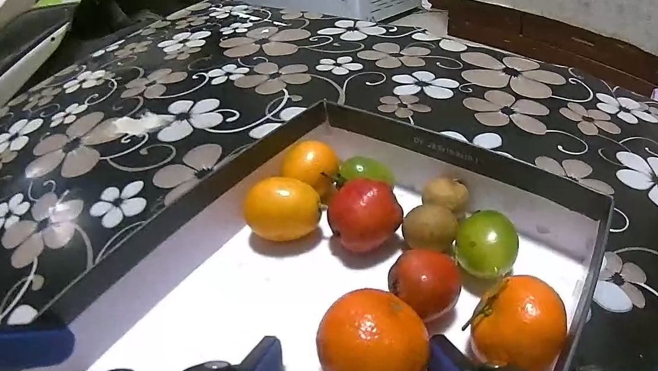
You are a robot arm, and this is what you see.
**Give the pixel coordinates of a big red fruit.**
(365, 213)

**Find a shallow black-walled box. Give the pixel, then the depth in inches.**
(472, 152), 9 inches

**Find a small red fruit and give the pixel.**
(425, 283)

